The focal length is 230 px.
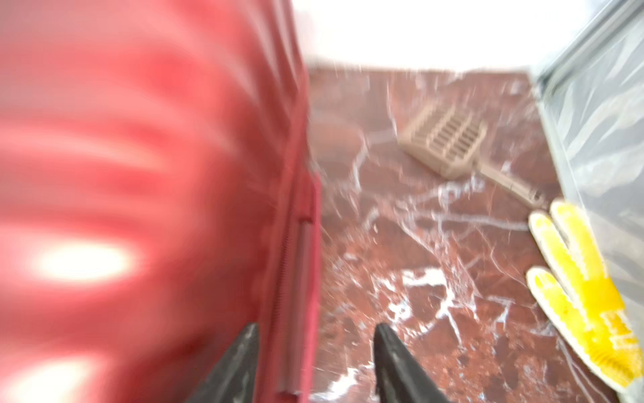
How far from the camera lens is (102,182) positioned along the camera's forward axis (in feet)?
0.236

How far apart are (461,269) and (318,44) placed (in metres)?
0.397

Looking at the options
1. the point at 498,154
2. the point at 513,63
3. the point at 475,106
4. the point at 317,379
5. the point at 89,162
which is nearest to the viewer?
the point at 89,162

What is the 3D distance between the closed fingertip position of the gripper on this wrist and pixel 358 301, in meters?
0.193

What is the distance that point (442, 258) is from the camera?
11.11 inches

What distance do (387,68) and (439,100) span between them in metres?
0.103

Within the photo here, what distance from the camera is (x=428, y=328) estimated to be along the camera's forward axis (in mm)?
257

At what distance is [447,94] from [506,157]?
127mm

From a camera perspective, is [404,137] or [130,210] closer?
[130,210]

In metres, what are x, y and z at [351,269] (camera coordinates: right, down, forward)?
(0.046, 0.078, 0.284)

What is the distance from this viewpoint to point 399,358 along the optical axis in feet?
0.235

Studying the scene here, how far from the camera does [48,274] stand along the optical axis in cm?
6.3

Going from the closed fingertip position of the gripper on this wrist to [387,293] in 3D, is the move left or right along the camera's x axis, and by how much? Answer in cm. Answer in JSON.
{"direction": "right", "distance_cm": 8.7}

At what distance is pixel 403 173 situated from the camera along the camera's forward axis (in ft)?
1.066

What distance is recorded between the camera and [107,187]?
0.237 feet

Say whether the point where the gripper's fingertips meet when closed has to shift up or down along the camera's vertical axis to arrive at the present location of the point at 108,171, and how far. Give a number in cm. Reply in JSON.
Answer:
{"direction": "up", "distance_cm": 6.0}

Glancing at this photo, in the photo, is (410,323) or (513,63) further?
(513,63)

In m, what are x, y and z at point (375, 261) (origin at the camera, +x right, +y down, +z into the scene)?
(0.076, 0.069, 0.286)

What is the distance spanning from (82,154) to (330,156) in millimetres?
293

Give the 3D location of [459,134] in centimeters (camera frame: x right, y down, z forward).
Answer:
(20.0, -8.8, 31.2)

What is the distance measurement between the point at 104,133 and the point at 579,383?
1.390 ft

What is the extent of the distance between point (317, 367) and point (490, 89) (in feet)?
1.503

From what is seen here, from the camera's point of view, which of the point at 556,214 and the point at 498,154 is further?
the point at 498,154

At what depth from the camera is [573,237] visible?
0.272m

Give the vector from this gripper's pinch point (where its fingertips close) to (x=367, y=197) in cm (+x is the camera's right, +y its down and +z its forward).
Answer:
(7.2, -5.8, 22.1)

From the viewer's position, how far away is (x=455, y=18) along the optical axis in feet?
1.125

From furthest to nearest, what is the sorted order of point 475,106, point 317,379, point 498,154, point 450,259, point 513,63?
1. point 513,63
2. point 475,106
3. point 498,154
4. point 450,259
5. point 317,379
